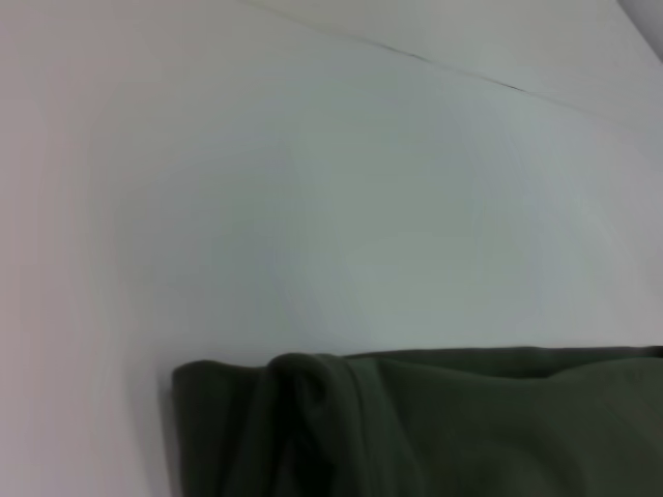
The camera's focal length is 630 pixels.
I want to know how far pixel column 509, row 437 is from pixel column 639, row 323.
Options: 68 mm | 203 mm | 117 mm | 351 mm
203 mm

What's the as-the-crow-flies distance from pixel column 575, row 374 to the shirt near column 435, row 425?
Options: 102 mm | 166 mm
102 mm

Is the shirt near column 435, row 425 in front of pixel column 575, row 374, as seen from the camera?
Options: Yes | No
Yes

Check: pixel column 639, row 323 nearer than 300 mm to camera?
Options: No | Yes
No

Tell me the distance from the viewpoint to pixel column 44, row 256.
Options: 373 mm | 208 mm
208 mm

